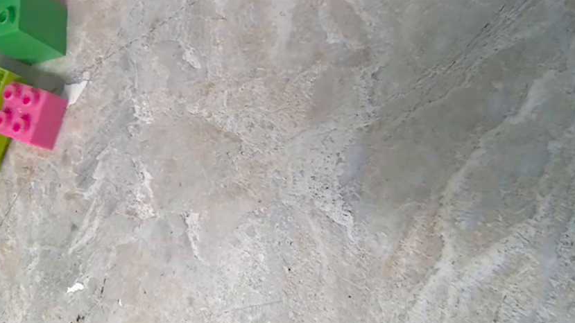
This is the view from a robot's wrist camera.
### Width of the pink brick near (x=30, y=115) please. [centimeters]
Around 3.6 centimeters across.

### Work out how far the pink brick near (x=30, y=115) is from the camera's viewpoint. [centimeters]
About 28.0 centimeters from the camera.

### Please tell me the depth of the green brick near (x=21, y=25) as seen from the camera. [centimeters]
Roughly 27.8 centimeters.

